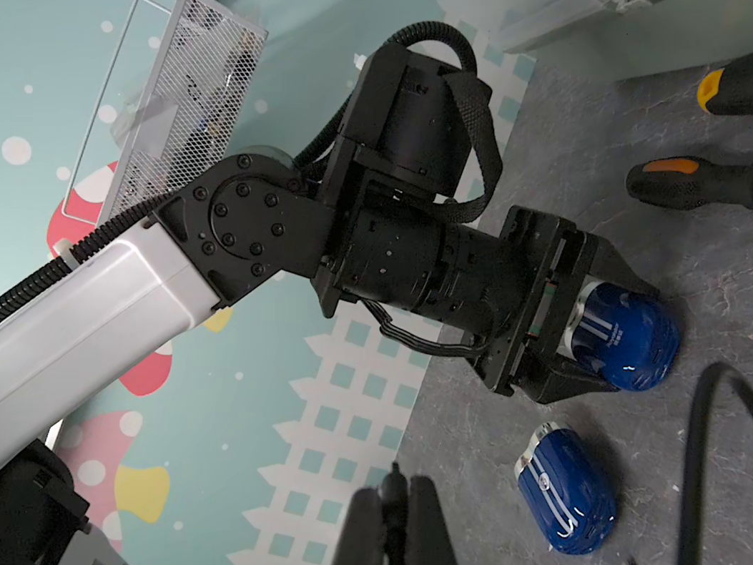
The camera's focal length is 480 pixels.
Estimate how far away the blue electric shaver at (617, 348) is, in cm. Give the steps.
True size ≈ 5.3 cm
Edges: (605, 381), (639, 295)
Apparent size = √((639 - 605)² + (381 - 295)²) = 92 px
Distance = focal length × true size / apparent size = 480 × 5.3 / 92 = 27.7 cm
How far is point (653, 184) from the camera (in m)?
0.32
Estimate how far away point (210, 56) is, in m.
0.47
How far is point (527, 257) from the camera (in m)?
0.28
